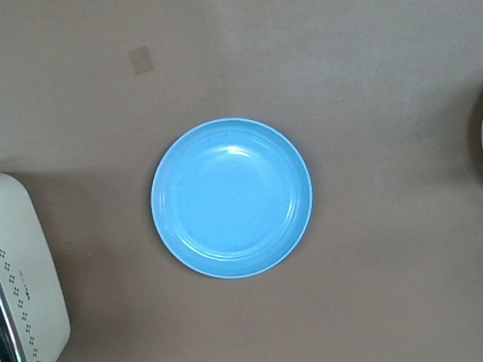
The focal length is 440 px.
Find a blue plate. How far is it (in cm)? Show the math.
Pixel: (232, 186)
Edges: (152, 198), (311, 198)
Size in pixels = 311 - 152 = 159 px
Real size: about 19.8 cm
Distance from the camera = focal length * real size / size in pixels = 440 * 19.8 / 159 = 54.8 cm
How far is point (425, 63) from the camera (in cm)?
54.5
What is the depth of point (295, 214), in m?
0.561
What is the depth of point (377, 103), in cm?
55.2
